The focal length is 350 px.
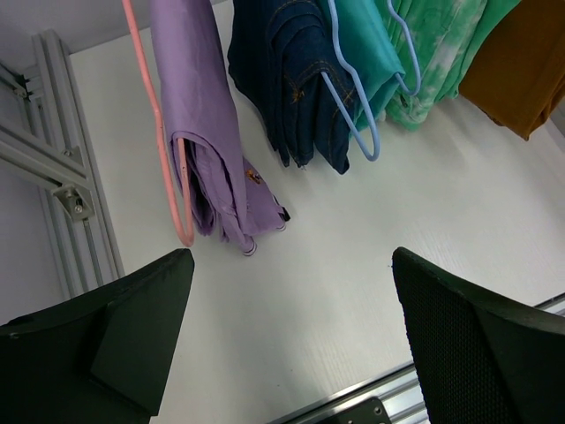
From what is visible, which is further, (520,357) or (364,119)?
(364,119)

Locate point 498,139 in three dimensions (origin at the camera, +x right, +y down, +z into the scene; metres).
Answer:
(0.349, -0.121, 0.564)

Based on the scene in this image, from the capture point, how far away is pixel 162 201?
1.821 ft

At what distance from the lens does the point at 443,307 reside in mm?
98

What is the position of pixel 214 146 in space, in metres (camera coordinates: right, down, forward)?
(-0.054, -0.049, 0.257)

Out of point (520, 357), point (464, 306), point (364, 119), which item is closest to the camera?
point (520, 357)

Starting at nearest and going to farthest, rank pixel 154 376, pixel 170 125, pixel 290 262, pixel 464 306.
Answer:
pixel 464 306 → pixel 154 376 → pixel 170 125 → pixel 290 262

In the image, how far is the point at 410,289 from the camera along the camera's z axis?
126 millimetres

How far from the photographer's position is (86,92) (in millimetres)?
616

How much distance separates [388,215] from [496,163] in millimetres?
200

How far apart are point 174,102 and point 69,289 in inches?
16.47

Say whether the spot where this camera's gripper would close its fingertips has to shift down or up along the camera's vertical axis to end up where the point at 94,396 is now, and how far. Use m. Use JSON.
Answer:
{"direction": "down", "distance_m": 0.023}

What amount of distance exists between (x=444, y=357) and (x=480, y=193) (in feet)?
1.70

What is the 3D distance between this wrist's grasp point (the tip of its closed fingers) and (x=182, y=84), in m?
0.17

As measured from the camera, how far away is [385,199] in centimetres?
54.3

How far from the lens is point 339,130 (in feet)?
1.09

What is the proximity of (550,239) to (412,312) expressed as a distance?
0.53 metres

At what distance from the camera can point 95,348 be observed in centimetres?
7.9

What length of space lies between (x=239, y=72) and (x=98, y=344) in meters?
0.49

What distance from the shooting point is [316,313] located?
50.2 cm

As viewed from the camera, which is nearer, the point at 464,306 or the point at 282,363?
the point at 464,306

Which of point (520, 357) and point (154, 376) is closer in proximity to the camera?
point (520, 357)

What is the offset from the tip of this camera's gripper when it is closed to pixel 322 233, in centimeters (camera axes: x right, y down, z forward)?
(5.4, 1.3, 38.3)

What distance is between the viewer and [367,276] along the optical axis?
513 mm

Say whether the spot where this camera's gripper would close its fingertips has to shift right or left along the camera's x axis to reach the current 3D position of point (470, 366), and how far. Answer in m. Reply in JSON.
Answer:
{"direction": "right", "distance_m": 0.044}

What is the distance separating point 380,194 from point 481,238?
0.540ft

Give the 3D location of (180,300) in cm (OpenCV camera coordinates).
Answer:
(-4.2, 3.5, 13.6)
